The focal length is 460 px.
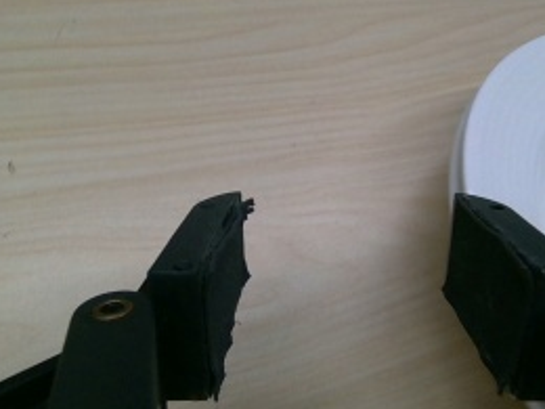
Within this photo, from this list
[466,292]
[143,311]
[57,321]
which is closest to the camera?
[143,311]

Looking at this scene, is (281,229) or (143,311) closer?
(143,311)

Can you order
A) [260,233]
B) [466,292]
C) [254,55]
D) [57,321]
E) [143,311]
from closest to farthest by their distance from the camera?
[143,311]
[466,292]
[57,321]
[260,233]
[254,55]

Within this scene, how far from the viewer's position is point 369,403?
13.7 centimetres

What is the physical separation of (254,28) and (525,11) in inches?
6.71

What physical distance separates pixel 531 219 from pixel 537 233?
6.2cm

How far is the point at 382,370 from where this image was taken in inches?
5.61

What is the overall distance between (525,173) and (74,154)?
0.164m

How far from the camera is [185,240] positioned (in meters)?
0.085

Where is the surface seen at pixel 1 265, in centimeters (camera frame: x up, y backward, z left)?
(-2.0, -15.5, 8.9)

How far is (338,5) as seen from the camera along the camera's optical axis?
0.251 m

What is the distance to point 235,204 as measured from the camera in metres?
0.100

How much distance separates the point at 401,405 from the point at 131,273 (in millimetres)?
97

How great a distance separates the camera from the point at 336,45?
0.230 metres

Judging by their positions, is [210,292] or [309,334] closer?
[210,292]

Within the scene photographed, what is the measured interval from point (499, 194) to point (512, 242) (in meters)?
0.063

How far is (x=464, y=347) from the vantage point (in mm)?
148

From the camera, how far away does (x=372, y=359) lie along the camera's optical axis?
14.4cm

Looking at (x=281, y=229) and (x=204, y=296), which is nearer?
(x=204, y=296)

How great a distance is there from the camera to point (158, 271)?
75mm

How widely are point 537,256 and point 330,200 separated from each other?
0.350ft

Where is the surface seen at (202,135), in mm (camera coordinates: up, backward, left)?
(29, -191, 29)

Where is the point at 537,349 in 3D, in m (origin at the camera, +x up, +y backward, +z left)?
(-0.024, -0.073, -0.045)
